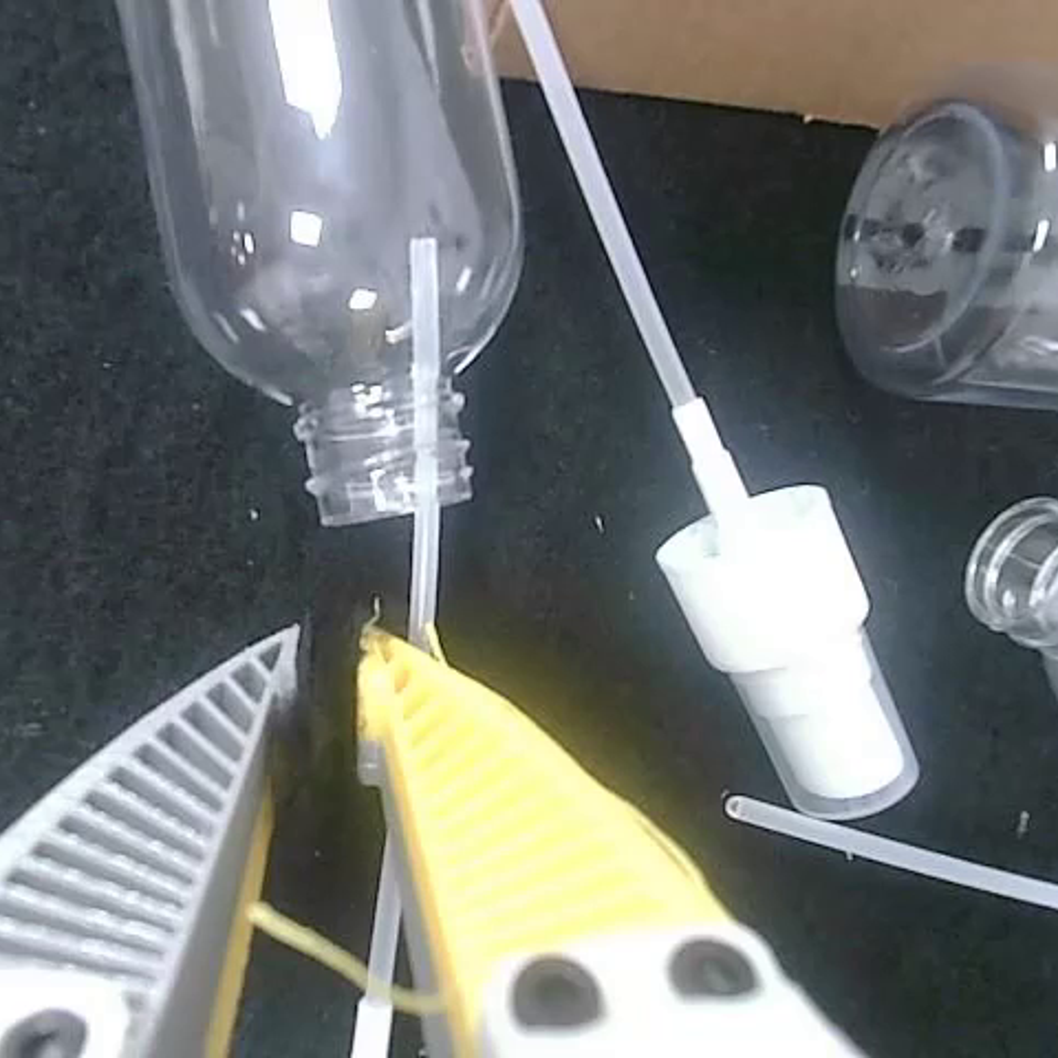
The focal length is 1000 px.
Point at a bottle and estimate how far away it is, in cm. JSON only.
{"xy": [318, 199], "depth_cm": 10.4}
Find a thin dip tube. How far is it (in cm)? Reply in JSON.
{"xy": [419, 333], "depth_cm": 11.4}
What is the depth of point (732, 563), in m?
0.133
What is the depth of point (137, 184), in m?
0.149
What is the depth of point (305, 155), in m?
0.103
